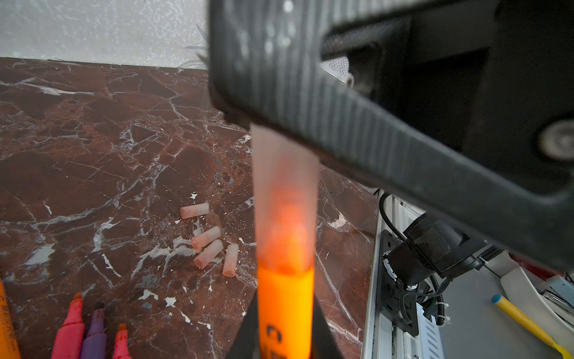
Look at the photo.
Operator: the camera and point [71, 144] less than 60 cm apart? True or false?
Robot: true
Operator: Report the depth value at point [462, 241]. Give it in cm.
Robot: 28.6 cm
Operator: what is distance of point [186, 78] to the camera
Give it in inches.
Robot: 23.2 in
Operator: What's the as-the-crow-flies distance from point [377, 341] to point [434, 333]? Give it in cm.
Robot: 12.8 cm
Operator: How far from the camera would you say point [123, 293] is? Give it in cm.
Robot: 19.7 cm
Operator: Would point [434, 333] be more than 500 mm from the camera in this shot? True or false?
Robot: false
